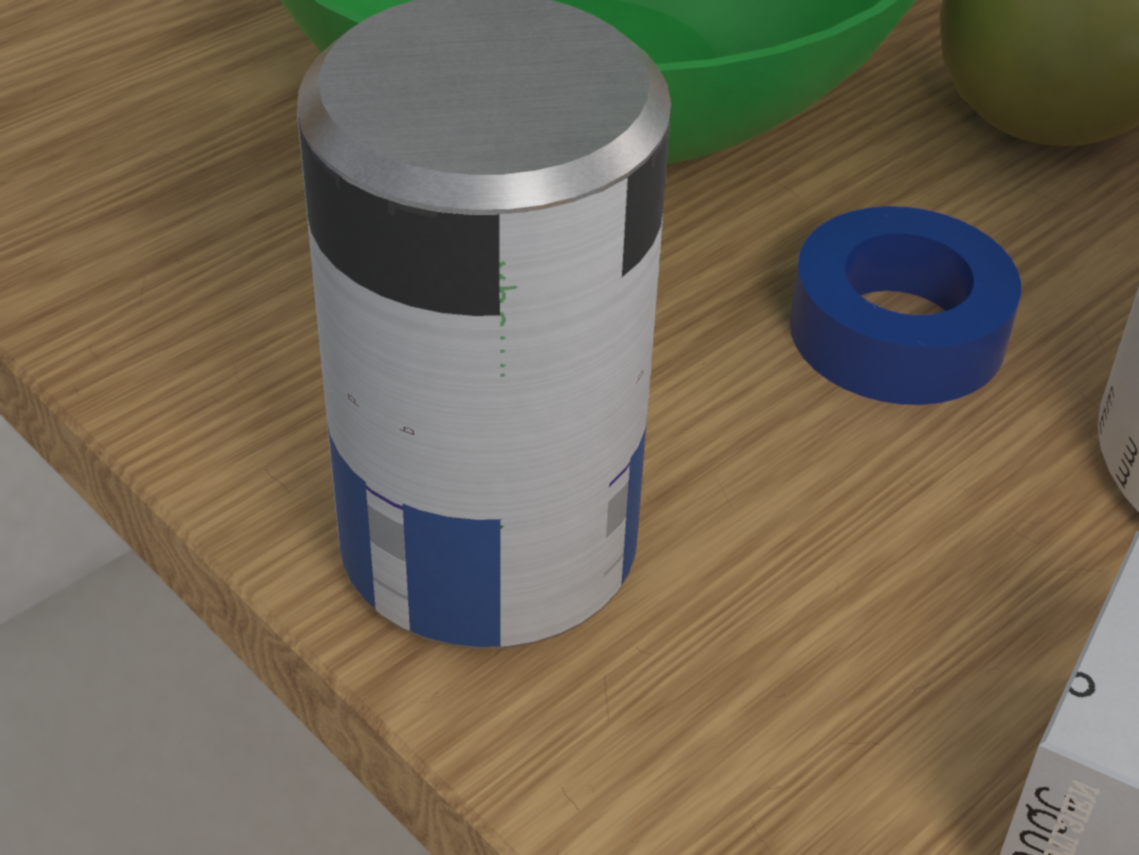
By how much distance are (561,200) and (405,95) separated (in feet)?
0.12

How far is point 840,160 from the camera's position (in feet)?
1.65

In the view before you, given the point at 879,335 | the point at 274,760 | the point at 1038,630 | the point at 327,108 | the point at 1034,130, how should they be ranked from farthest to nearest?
1. the point at 274,760
2. the point at 1034,130
3. the point at 879,335
4. the point at 1038,630
5. the point at 327,108

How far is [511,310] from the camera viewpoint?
303 mm

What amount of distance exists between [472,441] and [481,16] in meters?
0.08

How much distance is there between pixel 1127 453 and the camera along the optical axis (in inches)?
15.62

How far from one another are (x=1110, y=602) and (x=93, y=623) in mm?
1273

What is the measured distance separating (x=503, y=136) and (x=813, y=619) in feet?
0.46

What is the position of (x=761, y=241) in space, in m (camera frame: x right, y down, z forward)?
(0.052, -0.050, 0.475)

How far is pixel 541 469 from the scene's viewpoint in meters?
0.33

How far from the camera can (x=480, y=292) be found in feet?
0.98

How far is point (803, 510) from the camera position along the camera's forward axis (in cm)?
40.3

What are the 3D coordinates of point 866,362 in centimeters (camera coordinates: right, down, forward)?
(7.2, -1.6, 42.4)

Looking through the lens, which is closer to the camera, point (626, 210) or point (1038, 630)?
point (626, 210)

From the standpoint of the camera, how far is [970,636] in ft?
1.24

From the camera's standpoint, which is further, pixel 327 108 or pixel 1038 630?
pixel 1038 630

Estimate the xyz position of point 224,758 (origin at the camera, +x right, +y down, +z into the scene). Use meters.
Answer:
(-0.273, 0.262, 1.390)

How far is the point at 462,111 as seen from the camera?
300mm

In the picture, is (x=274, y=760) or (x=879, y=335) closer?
(x=879, y=335)

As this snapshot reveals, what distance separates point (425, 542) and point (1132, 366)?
16.4 cm

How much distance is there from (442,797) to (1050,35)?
0.863 feet

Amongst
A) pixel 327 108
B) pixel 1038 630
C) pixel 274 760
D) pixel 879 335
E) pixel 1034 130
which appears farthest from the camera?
pixel 274 760

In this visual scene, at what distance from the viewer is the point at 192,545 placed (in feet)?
1.29
